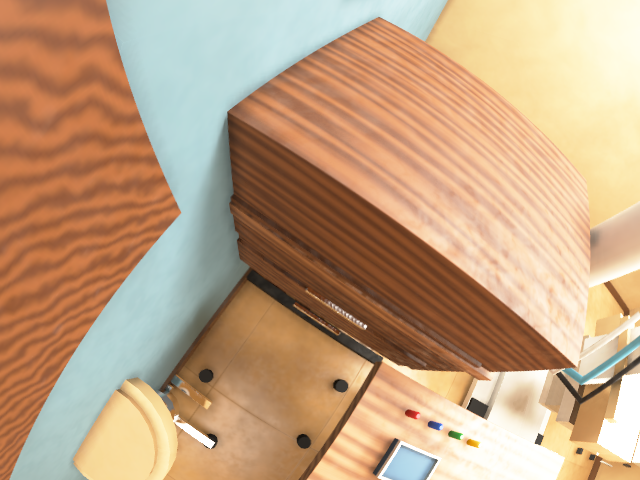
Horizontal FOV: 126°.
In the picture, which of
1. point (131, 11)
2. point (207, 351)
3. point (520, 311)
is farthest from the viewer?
point (207, 351)

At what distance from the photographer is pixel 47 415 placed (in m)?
0.334

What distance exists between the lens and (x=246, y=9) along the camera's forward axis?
0.301 metres

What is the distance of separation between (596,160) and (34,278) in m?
3.002

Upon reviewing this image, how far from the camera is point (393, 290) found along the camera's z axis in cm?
62.9

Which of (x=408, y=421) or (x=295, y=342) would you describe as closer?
(x=408, y=421)

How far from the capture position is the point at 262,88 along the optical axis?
484mm

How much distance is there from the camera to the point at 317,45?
1.810 feet

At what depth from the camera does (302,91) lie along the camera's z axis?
1.642 ft

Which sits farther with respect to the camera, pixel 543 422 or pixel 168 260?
pixel 543 422

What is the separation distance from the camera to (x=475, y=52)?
1.653 metres

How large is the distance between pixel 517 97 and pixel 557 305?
2.049 m

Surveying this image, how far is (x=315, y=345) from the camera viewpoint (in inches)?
58.07

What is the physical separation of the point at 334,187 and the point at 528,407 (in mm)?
2114

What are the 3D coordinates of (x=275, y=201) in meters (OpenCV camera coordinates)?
(-0.094, -0.082, 0.612)

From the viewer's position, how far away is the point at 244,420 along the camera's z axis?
1252 mm

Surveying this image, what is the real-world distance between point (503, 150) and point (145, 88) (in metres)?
0.717

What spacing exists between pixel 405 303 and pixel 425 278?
0.153m

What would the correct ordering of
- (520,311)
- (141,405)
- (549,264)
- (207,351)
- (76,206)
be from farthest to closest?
(207,351), (141,405), (549,264), (520,311), (76,206)

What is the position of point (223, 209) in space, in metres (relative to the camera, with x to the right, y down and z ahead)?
(-0.244, -0.077, 0.710)

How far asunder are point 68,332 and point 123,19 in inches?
15.99

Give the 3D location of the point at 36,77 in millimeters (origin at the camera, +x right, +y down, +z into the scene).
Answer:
(-202, -116, 113)

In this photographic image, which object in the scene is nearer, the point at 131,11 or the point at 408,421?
the point at 131,11
